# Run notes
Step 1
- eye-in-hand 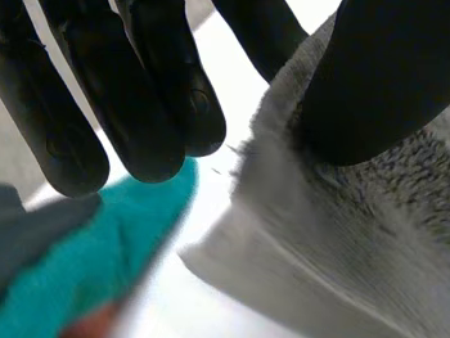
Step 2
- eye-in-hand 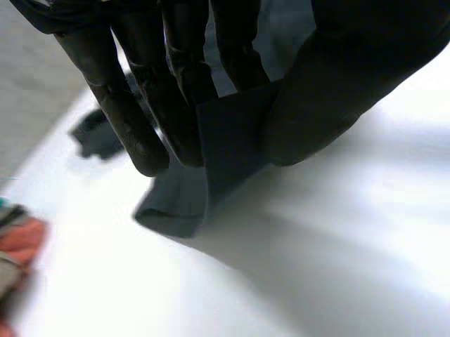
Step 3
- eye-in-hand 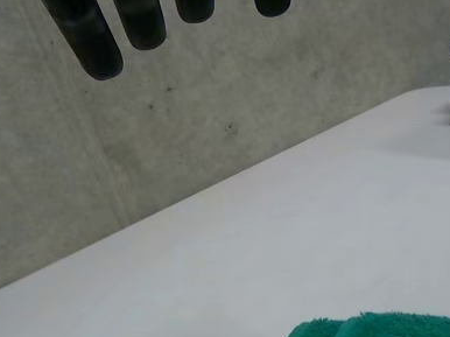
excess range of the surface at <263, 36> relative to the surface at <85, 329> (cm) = 35.1
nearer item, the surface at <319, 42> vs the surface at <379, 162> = surface at <379, 162>
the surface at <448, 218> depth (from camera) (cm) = 38.4
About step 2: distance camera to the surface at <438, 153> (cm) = 19.0
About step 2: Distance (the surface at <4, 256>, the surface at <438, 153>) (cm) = 42.8
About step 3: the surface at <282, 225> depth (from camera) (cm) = 49.6
